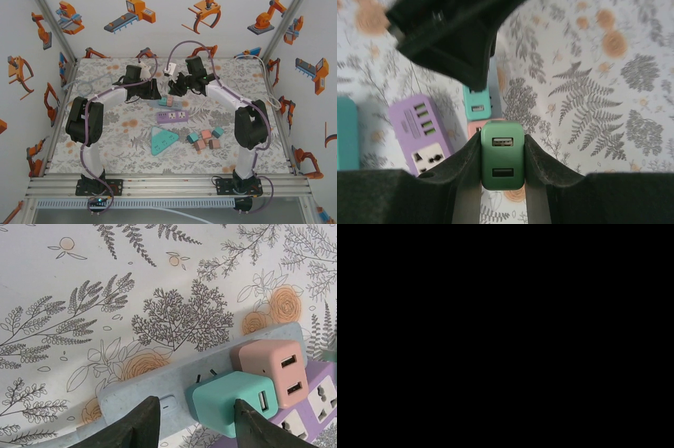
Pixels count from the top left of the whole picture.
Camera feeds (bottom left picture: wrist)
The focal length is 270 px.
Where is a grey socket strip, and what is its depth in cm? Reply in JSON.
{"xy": [135, 389], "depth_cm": 17.1}
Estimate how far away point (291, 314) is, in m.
0.260
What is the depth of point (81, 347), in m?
0.180
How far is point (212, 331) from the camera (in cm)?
22.4
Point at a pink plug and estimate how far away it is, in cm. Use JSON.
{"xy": [272, 369], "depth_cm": 16.1}
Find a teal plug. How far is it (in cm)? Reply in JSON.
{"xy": [228, 404], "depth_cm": 14.9}
